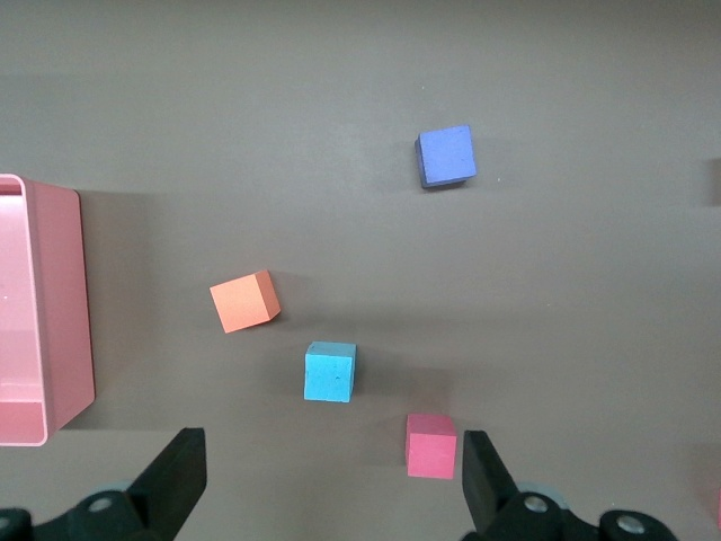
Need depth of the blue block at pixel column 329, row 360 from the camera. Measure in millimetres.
537mm
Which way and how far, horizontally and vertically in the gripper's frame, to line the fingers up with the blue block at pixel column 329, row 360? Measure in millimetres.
left: 33mm, down: 74mm
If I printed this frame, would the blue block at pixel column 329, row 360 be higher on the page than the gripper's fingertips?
yes
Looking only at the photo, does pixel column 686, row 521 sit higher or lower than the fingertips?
lower
